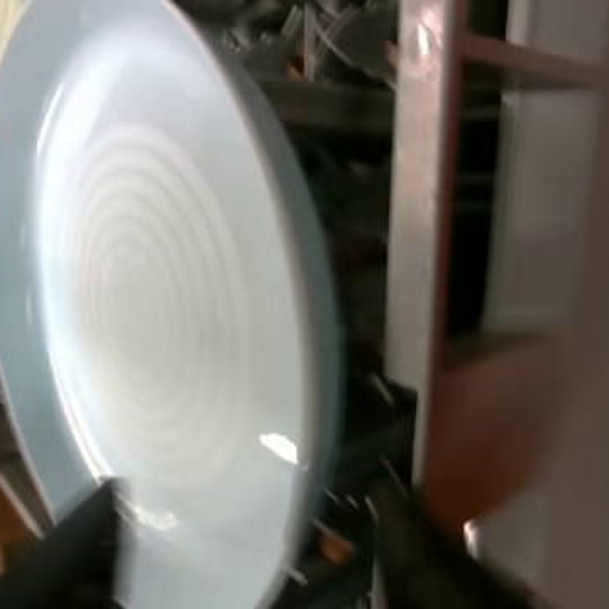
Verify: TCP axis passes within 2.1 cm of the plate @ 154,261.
no
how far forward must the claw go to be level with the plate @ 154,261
10 cm ahead.
